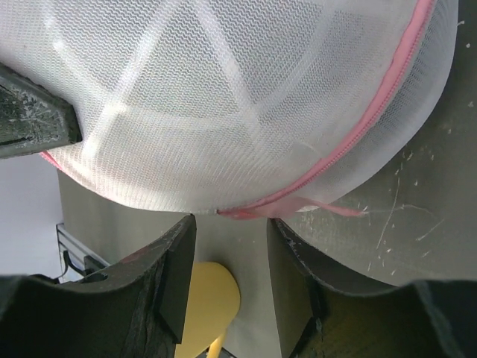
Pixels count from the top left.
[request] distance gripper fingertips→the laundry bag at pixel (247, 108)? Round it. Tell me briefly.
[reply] Something like 0.07 meters.
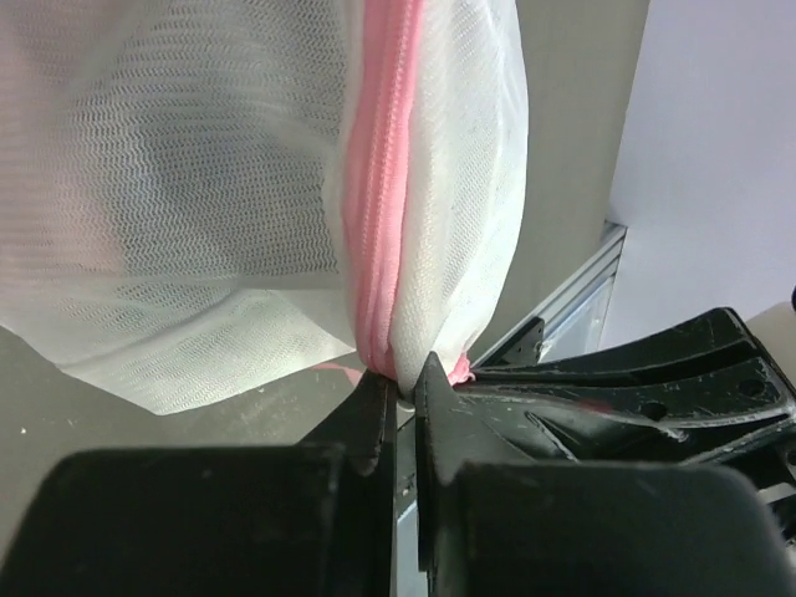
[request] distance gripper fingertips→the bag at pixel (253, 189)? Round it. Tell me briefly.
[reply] Something like 0.07 meters.
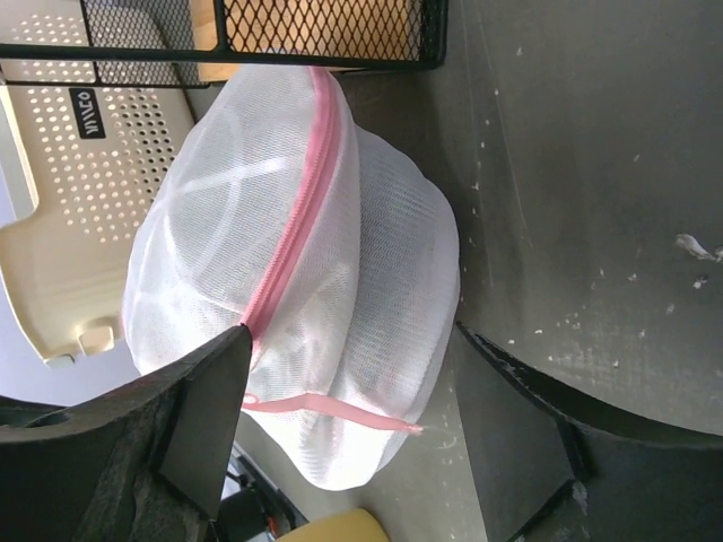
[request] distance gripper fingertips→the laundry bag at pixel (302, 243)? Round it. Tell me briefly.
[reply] Something like 0.03 meters.
